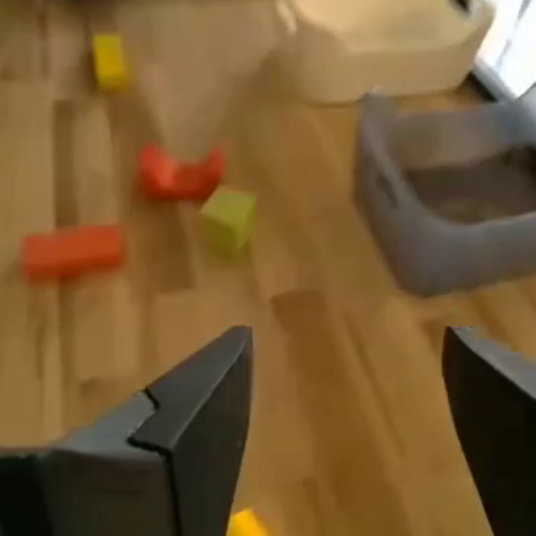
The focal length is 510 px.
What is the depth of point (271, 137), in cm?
45.3
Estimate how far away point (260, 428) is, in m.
0.291
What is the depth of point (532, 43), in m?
2.592
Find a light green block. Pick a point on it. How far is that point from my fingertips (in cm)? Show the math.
Where the fingertips would meet: at (356, 345), depth ≈ 10.9 cm
Light green block: at (227, 210), depth ≈ 35.6 cm
Ahead = object depth - fingertip depth = 35.6 - 10.9 = 24.7 cm
Right of the fingertips ≈ -6.6 cm
Down from the fingertips ≈ -5.2 cm
Total distance = √(ahead² + right² + down²) = √(24.7² + (-6.6)² + (-5.2)²) = 26.1 cm
